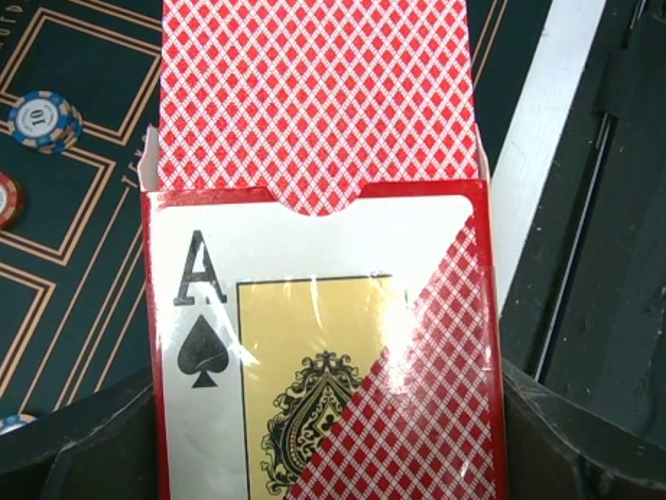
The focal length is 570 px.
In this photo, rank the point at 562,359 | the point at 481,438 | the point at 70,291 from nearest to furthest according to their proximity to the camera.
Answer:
the point at 481,438, the point at 562,359, the point at 70,291

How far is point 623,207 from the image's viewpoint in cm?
38.0

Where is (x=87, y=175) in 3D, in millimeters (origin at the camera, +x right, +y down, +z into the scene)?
(-168, -50, 401)

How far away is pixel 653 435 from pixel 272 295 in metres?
0.34

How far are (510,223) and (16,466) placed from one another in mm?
354

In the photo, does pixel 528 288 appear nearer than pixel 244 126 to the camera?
No

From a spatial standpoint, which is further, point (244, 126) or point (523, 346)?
point (523, 346)

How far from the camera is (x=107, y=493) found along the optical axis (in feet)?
0.27

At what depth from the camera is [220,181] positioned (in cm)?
10.4

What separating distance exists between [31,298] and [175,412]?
328 millimetres

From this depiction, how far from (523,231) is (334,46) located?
0.980 ft

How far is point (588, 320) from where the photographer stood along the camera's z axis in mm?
361

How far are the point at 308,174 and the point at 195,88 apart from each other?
0.088 ft

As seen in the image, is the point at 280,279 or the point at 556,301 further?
the point at 556,301

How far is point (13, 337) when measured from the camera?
1.222ft

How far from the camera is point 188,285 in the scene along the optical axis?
0.331 feet

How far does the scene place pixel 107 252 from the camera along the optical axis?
0.39 meters

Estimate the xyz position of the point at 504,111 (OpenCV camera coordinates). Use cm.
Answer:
(12.2, -9.7, 40.2)

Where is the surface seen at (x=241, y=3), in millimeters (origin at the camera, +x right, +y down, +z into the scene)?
(-17, -47, 113)

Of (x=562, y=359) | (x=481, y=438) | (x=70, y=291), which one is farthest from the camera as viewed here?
(x=70, y=291)

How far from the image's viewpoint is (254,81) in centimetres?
10.9

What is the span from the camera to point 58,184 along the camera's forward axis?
0.40 metres
